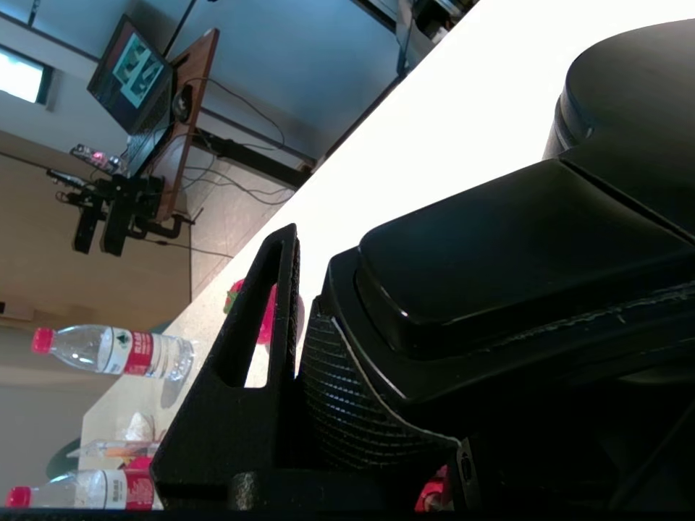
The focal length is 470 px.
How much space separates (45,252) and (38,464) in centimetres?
111.3

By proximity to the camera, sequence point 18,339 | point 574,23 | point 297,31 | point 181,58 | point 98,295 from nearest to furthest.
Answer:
1. point 574,23
2. point 181,58
3. point 297,31
4. point 18,339
5. point 98,295

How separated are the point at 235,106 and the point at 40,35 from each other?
2.174 feet

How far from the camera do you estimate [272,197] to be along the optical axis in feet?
6.892

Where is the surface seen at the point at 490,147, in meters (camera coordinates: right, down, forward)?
(0.113, -0.090, 0.383)

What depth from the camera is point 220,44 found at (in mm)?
1560

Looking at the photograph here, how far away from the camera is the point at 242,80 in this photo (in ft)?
5.564

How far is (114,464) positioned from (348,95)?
63.94 inches

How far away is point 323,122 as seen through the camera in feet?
6.399

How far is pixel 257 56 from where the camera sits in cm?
163.5

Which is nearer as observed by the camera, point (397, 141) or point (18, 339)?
point (397, 141)

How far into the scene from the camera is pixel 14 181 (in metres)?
2.513

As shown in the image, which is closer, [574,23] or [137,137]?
[574,23]

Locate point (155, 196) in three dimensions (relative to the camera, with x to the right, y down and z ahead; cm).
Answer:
(-49.8, -16.5, 118.3)

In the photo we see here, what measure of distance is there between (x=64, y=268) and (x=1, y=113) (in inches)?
46.50

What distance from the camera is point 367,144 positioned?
495 millimetres

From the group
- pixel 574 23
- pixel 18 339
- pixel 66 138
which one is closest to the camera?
pixel 574 23

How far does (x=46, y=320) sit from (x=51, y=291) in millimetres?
180

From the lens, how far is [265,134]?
75.86 inches

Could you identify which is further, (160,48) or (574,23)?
(160,48)

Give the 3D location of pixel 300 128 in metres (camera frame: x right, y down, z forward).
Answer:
(-0.201, -0.548, 1.949)

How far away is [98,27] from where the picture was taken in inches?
55.15

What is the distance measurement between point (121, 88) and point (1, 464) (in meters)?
1.511
